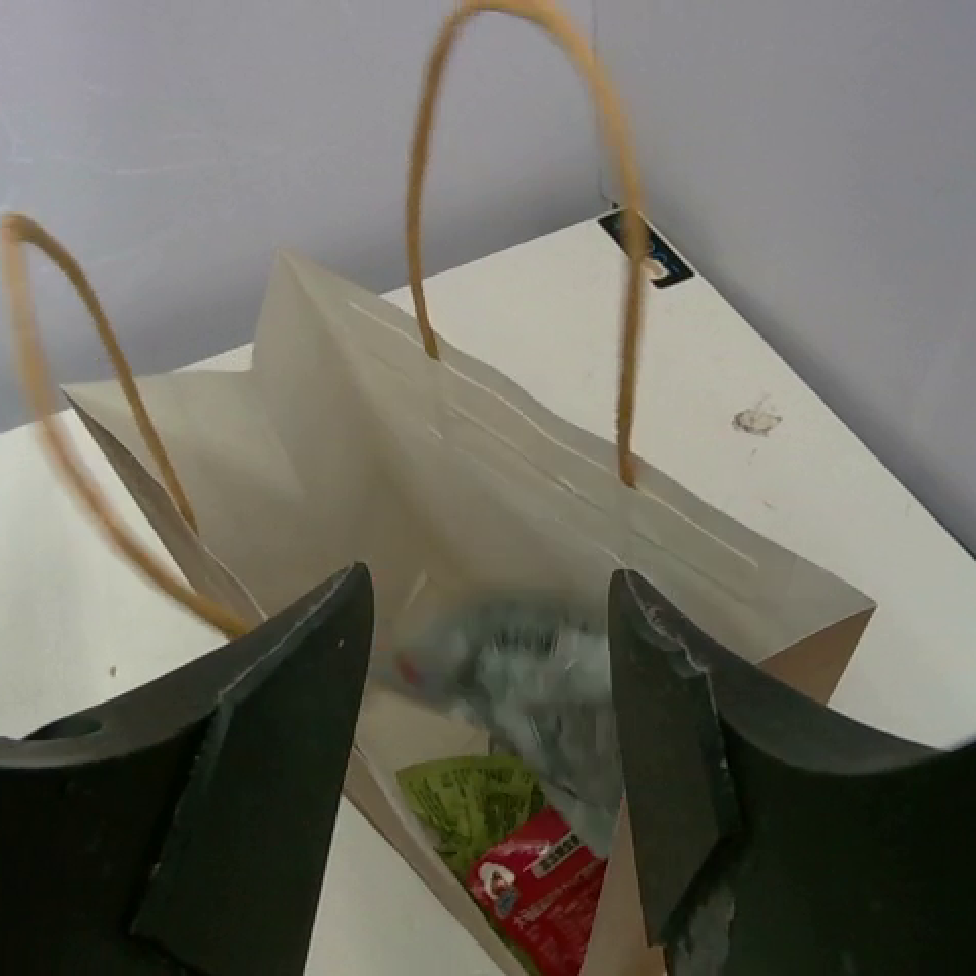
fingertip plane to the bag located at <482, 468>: 0.086m
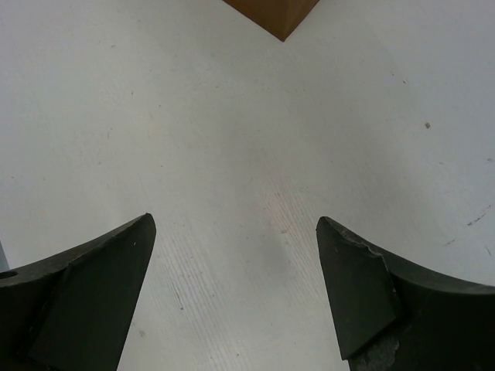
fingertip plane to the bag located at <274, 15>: 0.272m
